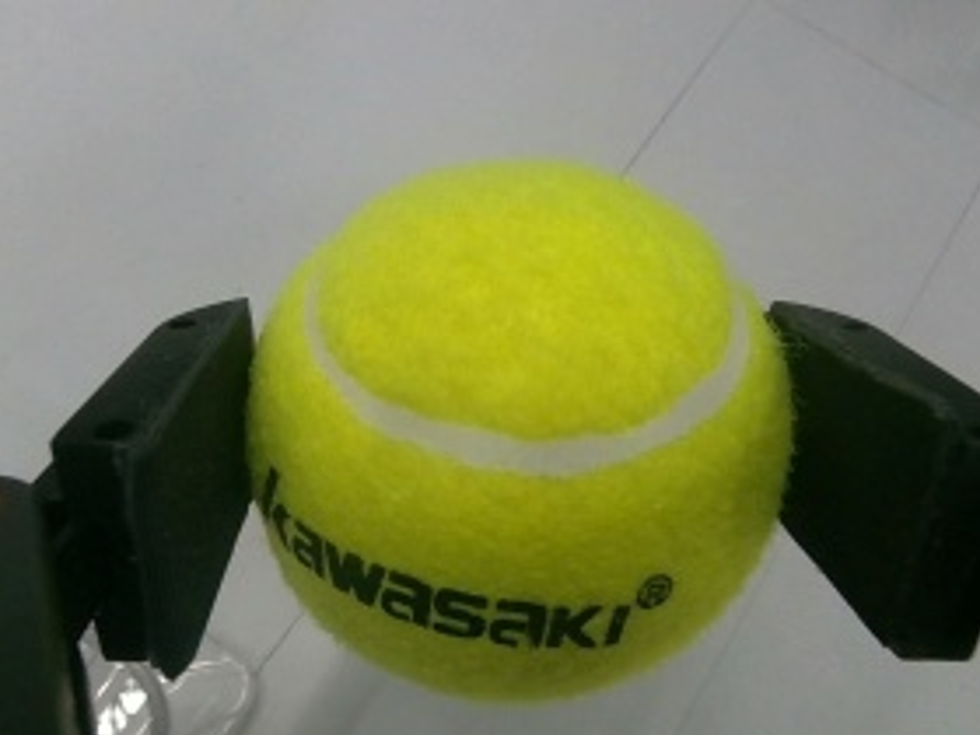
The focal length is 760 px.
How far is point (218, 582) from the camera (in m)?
0.096
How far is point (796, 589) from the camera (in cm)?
19.4
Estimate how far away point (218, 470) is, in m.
0.094
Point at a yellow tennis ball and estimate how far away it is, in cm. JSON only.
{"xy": [523, 428], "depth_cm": 8.0}
